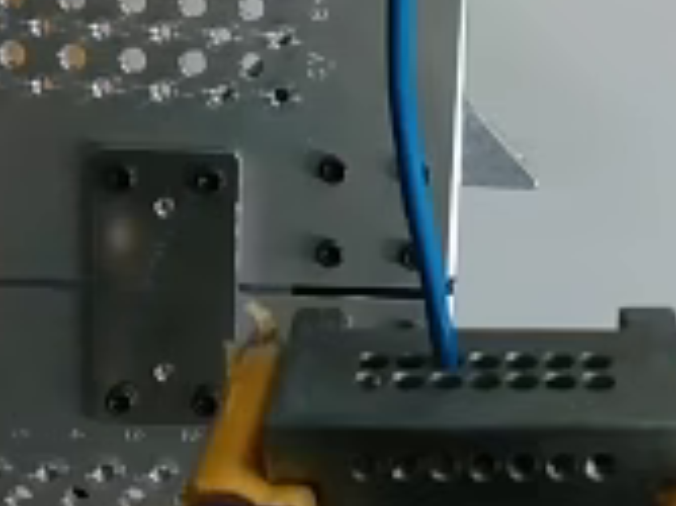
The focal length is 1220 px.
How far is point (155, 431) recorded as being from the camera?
1.492ft

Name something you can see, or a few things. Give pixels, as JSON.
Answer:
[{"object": "dark grey connector block", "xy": [483, 402]}]

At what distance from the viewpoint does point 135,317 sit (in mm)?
442

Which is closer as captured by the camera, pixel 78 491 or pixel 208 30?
pixel 208 30

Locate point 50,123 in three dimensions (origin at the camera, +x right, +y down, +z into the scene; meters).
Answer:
(-0.099, -0.045, 0.433)

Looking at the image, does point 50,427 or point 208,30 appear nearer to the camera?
point 208,30

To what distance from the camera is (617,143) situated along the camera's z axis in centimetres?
45.0

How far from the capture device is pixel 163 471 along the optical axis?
1.507 feet

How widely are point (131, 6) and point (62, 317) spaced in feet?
0.371

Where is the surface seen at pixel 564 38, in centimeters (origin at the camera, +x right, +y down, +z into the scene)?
(8.3, -7.9, 43.9)

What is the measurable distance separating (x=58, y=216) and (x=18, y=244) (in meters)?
0.017

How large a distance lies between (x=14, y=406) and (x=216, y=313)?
8.1 cm

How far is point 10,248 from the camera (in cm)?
44.2

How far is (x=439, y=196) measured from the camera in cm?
43.5

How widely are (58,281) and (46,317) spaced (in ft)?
0.046

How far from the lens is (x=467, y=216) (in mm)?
456

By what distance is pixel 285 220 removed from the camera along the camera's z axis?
43.8 cm
